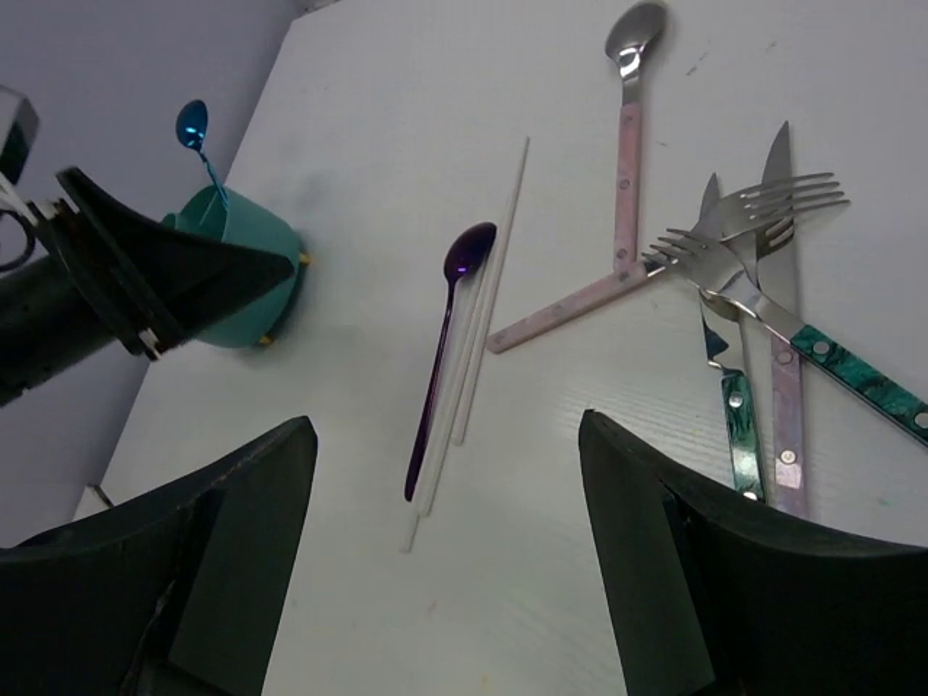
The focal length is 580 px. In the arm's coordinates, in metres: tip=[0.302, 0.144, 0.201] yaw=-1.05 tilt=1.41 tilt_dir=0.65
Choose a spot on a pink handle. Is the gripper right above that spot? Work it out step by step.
Pink handle: pixel (630, 116)
Where the gripper would land: (689, 526)
Error right in the image ≈ 0.020 m, after correcting for the viewing angle (in raw pixels, the point is left of the landing spot)
Error up in the image ≈ 0.246 m
Image right, in the arm's axes = (cos(yaw), sin(yaw)) = (cos(-1.05), sin(-1.05)) = (0.498, -0.867)
Image up, in the arm's axes = (-sin(yaw), cos(yaw)) = (0.867, 0.498)
Move = error right · image right + error up · image up = 0.020 · (0.498, -0.867) + 0.246 · (0.867, 0.498) = (0.223, 0.105) m
Target = tip + move = (0.302, 0.144) + (0.223, 0.105) = (0.525, 0.249) m
Length of the move = √(0.223² + 0.105²) = 0.246 m
Lined up (within 0.02 m)? 0.246 ≥ 0.02, so no
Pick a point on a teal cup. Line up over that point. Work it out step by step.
Teal cup: pixel (247, 225)
Where the gripper would land: (689, 526)
Error right in the image ≈ -0.304 m
Error up in the image ≈ 0.286 m
Image right, in the arm's axes = (cos(yaw), sin(yaw)) = (cos(-1.05), sin(-1.05)) = (0.498, -0.867)
Image up, in the arm's axes = (-sin(yaw), cos(yaw)) = (0.867, 0.498)
Move = error right · image right + error up · image up = -0.304 · (0.498, -0.867) + 0.286 · (0.867, 0.498) = (0.097, 0.406) m
Target = tip + move = (0.302, 0.144) + (0.097, 0.406) = (0.399, 0.550) m
Length of the move = √(0.097² + 0.406²) = 0.417 m
Lined up already (within 0.02 m)? 0.417 ≥ 0.02, so no
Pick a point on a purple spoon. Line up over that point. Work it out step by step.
Purple spoon: pixel (469, 250)
Where the gripper would land: (689, 526)
Error right in the image ≈ -0.110 m
Error up in the image ≈ 0.204 m
Image right, in the arm's axes = (cos(yaw), sin(yaw)) = (cos(-1.05), sin(-1.05)) = (0.498, -0.867)
Image up, in the arm's axes = (-sin(yaw), cos(yaw)) = (0.867, 0.498)
Move = error right · image right + error up · image up = -0.110 · (0.498, -0.867) + 0.204 · (0.867, 0.498) = (0.122, 0.197) m
Target = tip + move = (0.302, 0.144) + (0.122, 0.197) = (0.424, 0.341) m
Length of the move = √(0.122² + 0.197²) = 0.232 m
Lined up already (within 0.02 m)? 0.232 ≥ 0.02, so no
